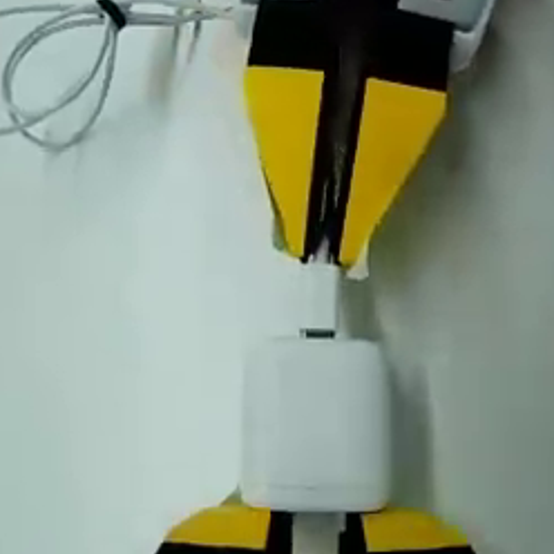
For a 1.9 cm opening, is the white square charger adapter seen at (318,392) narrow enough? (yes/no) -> No
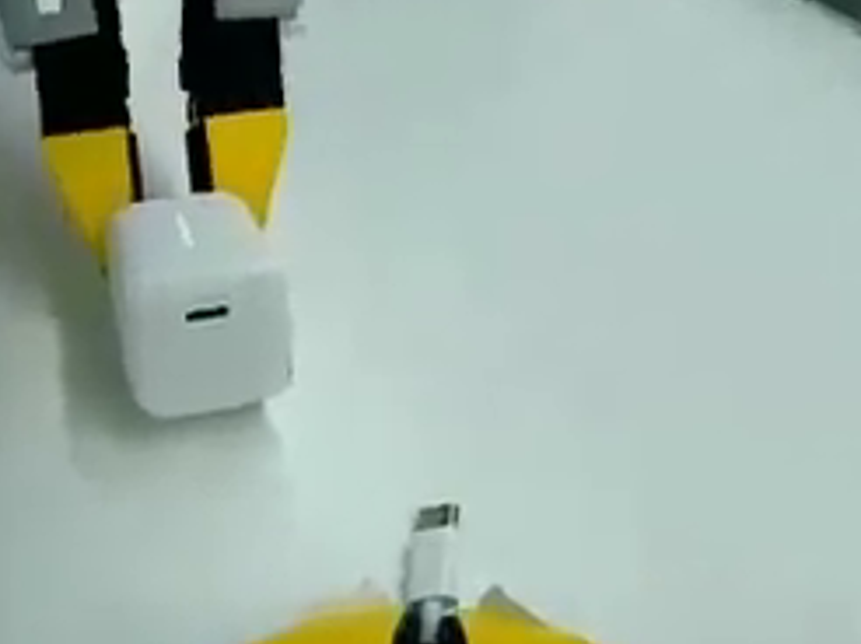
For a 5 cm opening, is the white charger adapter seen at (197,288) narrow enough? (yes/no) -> Yes
